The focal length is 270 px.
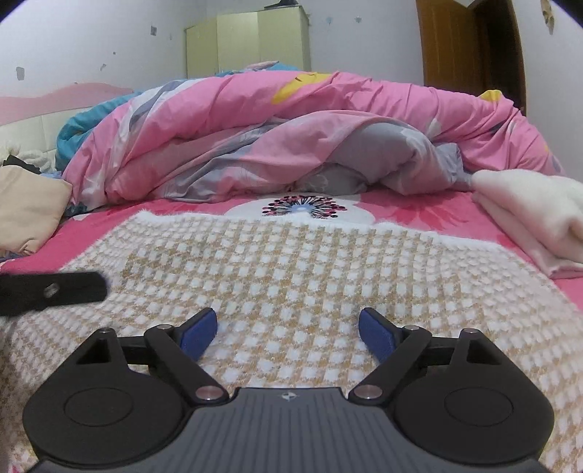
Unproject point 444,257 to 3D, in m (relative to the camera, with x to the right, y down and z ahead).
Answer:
(0.119, 0.006, 0.185)

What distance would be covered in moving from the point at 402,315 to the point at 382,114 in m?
0.483

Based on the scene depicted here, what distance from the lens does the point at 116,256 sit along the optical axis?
0.233 m

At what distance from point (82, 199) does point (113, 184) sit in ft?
0.402

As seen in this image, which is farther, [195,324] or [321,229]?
[321,229]

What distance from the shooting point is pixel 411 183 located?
16.93 inches

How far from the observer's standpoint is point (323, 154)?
454 mm

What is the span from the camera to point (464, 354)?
2.56 inches

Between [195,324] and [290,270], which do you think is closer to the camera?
[195,324]

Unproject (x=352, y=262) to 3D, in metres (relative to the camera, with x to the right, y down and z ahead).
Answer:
(0.044, 0.009, 0.185)

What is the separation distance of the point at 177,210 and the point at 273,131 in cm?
23.6

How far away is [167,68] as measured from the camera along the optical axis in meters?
1.688

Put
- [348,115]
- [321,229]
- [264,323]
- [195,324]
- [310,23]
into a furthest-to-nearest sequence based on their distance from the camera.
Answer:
[310,23]
[348,115]
[321,229]
[264,323]
[195,324]

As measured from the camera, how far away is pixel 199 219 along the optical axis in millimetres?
237

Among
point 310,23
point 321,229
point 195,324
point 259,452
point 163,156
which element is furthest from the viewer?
point 310,23

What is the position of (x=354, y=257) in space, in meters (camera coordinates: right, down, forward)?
(0.046, 0.006, 0.188)

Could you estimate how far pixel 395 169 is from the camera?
0.428 metres

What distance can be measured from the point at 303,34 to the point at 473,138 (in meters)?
2.001

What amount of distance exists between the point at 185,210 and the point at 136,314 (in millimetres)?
367

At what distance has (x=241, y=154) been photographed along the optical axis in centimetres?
49.1

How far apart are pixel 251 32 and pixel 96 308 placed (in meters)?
2.391

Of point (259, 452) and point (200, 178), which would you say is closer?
point (259, 452)

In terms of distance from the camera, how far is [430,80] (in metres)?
1.633
